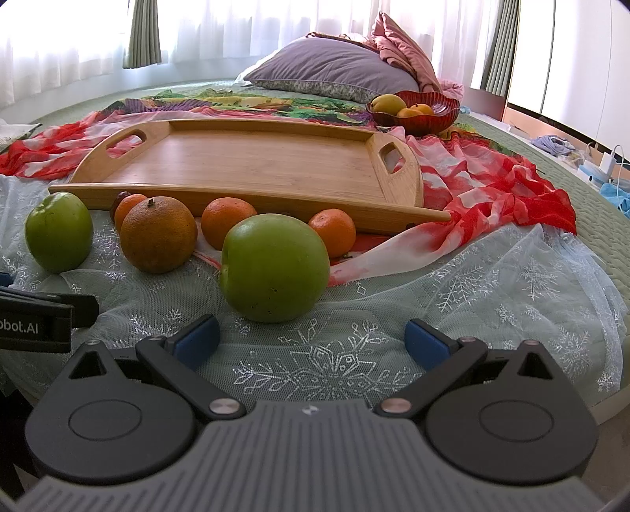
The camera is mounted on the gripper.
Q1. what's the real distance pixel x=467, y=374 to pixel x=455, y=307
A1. My estimate is 10.5cm.

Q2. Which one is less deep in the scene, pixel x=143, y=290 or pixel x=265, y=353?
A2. pixel x=265, y=353

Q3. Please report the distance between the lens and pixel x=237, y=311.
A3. Estimated at 15.2cm.

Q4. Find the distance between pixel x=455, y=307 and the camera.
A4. Close to 16.1cm.

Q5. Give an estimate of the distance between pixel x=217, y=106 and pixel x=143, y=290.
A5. My estimate is 56.9cm.

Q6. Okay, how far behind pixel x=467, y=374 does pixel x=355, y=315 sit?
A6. Around 8.8cm deeper.

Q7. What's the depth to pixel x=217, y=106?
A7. Roughly 58.8cm.

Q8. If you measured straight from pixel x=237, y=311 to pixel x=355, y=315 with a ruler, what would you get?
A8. I'd say 6.3cm.

